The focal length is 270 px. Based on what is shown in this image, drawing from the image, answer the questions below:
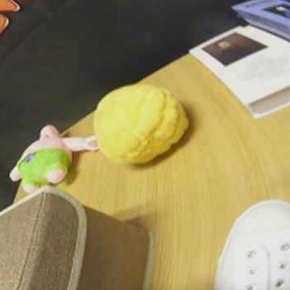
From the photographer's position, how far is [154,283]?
26.1 centimetres

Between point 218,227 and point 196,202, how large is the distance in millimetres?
51

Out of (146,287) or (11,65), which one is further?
(11,65)

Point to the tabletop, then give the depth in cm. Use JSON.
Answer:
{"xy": [241, 157], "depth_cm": 32.5}

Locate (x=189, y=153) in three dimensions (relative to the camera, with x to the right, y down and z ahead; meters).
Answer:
(0.063, 0.011, 0.389)

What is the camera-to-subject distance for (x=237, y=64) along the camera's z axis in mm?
411

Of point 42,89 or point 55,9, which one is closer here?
point 55,9

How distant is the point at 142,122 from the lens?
371mm

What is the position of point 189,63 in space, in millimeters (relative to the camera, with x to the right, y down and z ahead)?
(111, -205, 576)

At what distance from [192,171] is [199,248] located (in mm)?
123

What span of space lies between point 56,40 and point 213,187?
627 millimetres

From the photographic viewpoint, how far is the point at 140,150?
1.258 ft

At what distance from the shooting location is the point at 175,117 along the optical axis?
0.389 meters

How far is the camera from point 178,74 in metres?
0.574

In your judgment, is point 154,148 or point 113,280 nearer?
point 113,280

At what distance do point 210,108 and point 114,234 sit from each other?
275mm

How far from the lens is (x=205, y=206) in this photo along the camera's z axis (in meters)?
0.305

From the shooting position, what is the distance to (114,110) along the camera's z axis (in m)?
0.389
